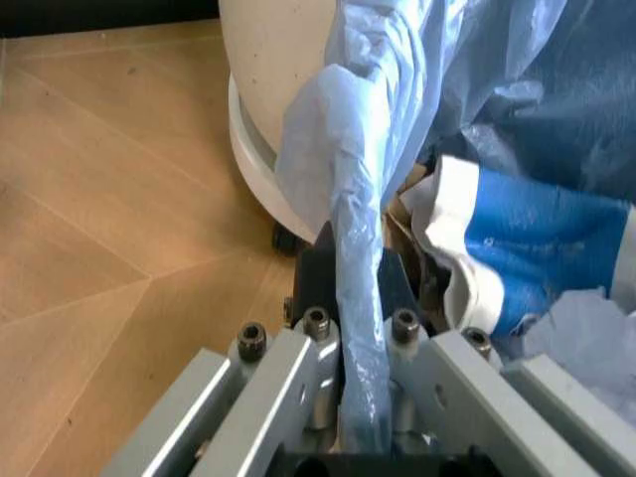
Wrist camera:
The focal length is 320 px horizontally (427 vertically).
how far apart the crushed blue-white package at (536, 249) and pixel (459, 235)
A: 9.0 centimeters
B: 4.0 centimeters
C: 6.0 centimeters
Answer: B
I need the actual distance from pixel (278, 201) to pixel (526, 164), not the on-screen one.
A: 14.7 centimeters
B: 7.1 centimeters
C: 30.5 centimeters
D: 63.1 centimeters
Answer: C
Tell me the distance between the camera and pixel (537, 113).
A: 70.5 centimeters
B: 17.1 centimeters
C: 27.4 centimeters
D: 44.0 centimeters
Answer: B
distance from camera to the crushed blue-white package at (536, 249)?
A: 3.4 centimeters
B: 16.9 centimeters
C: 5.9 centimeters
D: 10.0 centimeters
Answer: B
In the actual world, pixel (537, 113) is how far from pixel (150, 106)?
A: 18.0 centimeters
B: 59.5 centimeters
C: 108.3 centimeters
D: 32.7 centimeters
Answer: B
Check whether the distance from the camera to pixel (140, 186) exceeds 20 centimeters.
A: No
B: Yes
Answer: B
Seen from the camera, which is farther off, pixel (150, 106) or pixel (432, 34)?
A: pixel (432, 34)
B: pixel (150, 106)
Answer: B
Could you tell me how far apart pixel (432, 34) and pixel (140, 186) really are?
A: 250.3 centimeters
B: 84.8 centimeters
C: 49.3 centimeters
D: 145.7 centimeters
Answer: C
